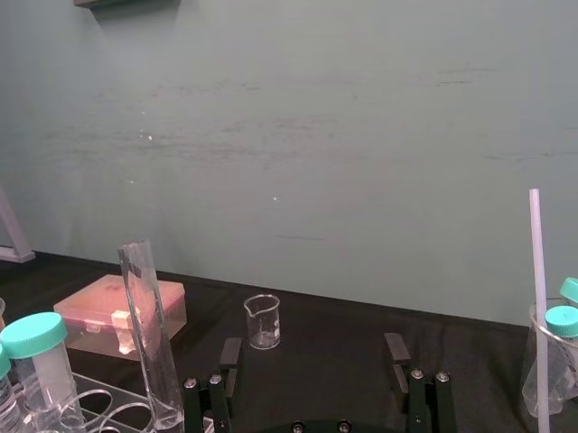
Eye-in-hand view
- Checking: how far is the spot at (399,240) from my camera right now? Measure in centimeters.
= 72.0
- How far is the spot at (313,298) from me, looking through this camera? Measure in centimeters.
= 48.9
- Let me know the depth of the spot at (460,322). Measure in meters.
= 0.421
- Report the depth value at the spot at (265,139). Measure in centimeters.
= 75.7
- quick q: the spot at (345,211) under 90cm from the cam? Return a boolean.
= true
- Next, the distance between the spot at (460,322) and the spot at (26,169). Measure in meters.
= 1.210
